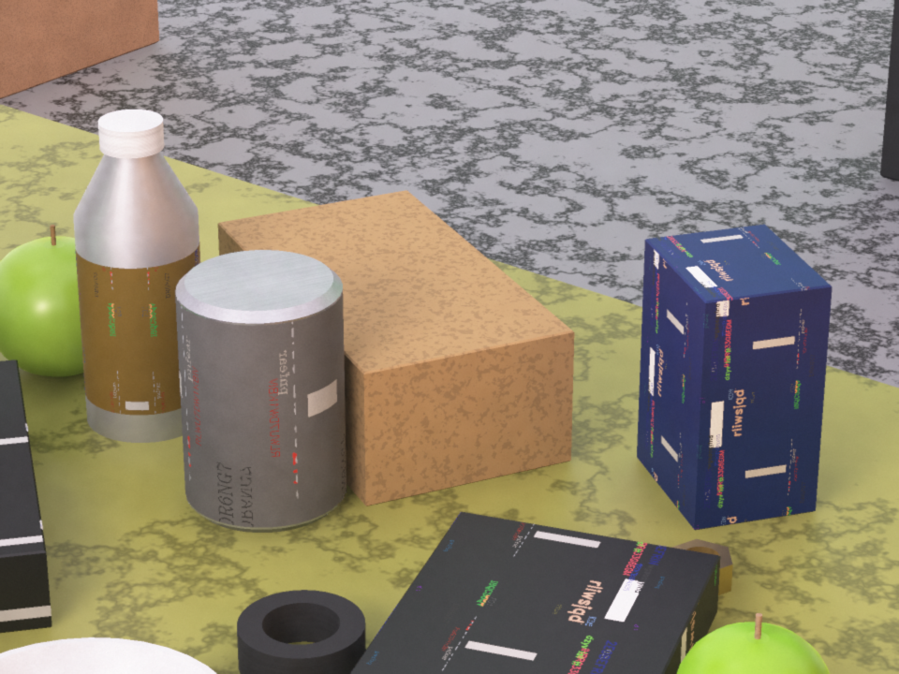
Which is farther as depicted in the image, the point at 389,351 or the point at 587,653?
the point at 389,351

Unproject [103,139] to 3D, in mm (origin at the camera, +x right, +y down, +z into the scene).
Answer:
(-160, -92, 1157)

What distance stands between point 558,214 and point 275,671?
240.4 centimetres

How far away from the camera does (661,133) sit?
3655mm

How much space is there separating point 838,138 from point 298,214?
245.5cm

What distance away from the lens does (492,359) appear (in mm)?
1143

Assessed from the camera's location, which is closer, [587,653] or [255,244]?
[587,653]

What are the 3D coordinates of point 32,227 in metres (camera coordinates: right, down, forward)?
(-0.240, -0.063, 1.442)

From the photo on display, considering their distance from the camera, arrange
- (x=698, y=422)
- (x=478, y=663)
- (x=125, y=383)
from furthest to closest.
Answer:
(x=125, y=383) → (x=698, y=422) → (x=478, y=663)

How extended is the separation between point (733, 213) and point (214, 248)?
2037mm

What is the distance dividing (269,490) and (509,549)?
121 mm

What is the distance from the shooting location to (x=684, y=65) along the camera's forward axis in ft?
12.869

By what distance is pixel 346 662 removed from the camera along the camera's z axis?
39.69 inches

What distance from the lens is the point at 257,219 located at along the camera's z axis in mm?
1275

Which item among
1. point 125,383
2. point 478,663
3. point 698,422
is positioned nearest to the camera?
point 478,663

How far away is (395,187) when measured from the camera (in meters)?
3.464

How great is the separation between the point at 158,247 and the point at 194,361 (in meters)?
0.086

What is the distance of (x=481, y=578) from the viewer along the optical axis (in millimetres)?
1034

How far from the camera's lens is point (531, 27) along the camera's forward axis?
161.08 inches

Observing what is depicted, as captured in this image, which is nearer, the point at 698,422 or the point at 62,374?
the point at 698,422

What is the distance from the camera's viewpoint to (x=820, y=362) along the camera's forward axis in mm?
1109

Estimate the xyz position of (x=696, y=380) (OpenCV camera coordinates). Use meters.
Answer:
(0.109, 0.019, 1.101)

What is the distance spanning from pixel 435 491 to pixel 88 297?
188 millimetres
